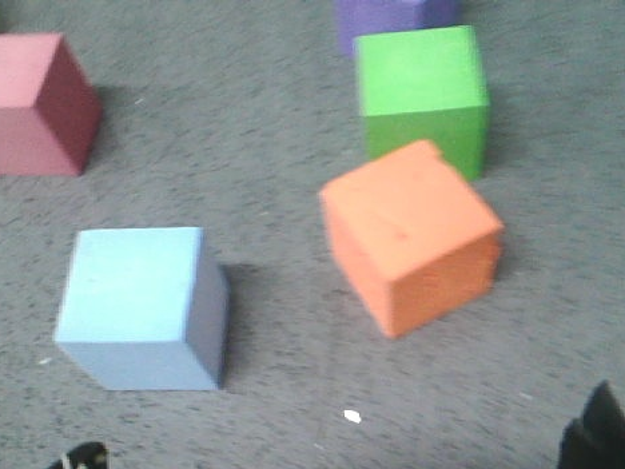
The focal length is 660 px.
Operator: If the picture were rotated 90 degrees clockwise, would the purple cube at (x=363, y=23) appear above or below the block at (x=142, y=321)?
Robot: below
Operator: Horizontally in the camera view, the space between the block at (x=142, y=321) and the purple cube at (x=363, y=23) lies on which side of the purple cube at (x=363, y=23), left or right?
Robot: left
